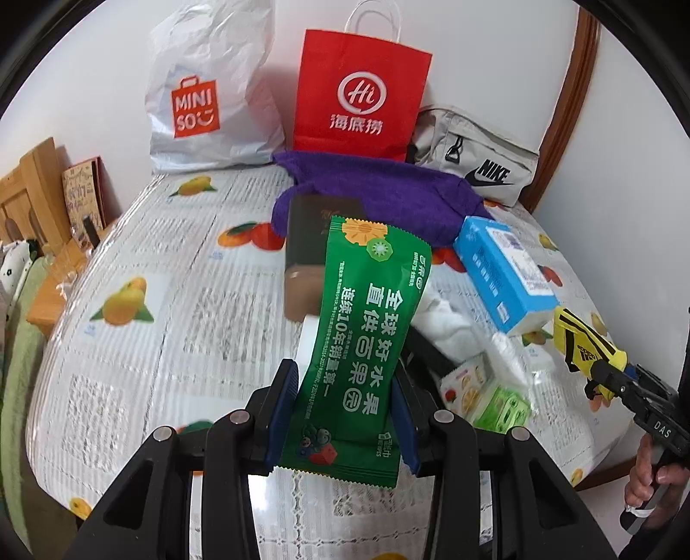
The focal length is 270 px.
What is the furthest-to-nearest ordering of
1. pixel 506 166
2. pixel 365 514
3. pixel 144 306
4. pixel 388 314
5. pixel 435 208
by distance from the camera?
pixel 506 166, pixel 435 208, pixel 144 306, pixel 365 514, pixel 388 314

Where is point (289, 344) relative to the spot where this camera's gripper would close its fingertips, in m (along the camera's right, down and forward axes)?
(-0.043, 0.004, 0.090)

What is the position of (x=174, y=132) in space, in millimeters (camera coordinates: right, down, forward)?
(-271, -274, 306)

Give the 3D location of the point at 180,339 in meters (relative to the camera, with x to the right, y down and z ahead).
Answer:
(-0.141, 0.035, 0.201)

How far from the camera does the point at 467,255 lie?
32.2cm

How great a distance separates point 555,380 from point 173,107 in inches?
26.50

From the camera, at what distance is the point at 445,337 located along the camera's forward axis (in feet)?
0.690

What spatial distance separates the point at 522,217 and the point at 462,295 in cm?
44.4

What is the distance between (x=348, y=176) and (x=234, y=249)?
10.12 inches

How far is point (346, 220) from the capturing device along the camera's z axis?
0.128 metres

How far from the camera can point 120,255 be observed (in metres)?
0.246

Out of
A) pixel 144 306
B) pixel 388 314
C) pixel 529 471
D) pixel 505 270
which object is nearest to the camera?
pixel 529 471

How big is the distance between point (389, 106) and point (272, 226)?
12.75 inches

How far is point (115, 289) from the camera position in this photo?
216mm

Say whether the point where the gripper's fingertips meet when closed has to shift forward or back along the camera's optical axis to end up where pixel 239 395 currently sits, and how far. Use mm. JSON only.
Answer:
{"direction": "forward", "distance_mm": 53}

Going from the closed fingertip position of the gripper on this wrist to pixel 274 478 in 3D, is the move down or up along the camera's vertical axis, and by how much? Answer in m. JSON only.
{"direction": "down", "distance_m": 0.090}

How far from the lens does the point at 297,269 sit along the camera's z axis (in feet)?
0.641

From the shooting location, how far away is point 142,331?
196 millimetres

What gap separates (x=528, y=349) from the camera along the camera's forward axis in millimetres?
263

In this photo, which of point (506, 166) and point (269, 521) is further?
point (506, 166)

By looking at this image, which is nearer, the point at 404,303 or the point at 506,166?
the point at 404,303

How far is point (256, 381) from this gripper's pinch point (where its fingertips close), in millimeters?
96

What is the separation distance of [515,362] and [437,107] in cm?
49.6

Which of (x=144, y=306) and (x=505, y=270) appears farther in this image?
(x=505, y=270)

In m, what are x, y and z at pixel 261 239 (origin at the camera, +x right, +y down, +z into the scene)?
(-0.093, -0.070, 0.298)

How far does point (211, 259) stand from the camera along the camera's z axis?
0.267 m

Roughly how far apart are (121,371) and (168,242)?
0.172 m
